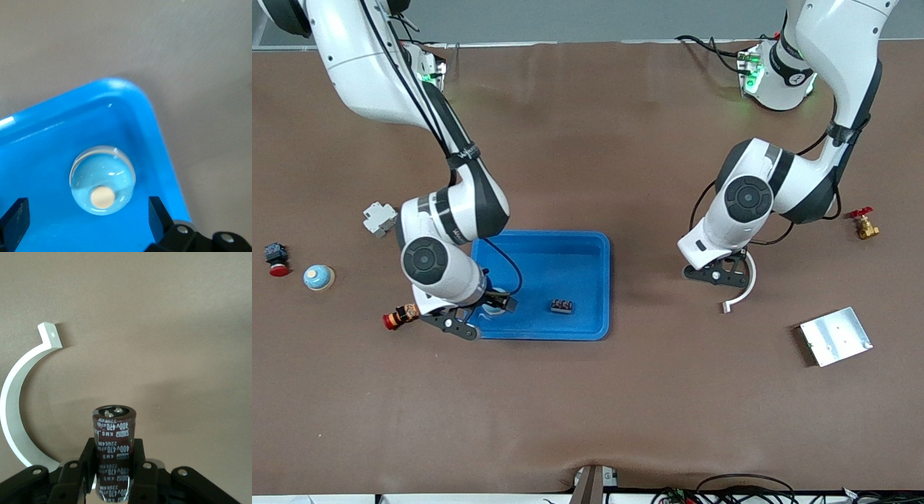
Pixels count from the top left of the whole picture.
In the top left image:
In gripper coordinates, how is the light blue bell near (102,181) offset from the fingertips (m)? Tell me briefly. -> Should be 0.011 metres right, 0.013 metres up and 0.009 metres forward.
